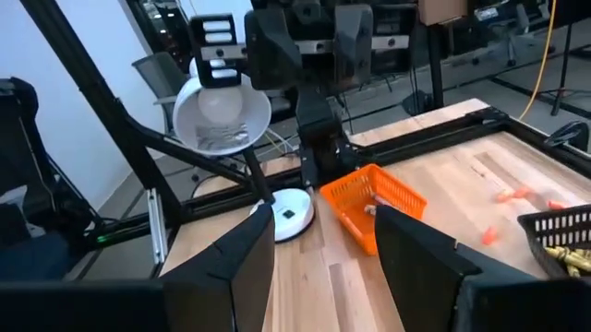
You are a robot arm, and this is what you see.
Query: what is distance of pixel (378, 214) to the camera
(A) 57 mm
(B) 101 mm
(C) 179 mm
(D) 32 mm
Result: (B)
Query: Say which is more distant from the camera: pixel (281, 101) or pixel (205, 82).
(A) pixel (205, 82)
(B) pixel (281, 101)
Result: (B)
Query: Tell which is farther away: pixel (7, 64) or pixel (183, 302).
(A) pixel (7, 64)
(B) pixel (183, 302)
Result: (A)
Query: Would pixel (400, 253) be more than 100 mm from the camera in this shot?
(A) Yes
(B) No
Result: (B)
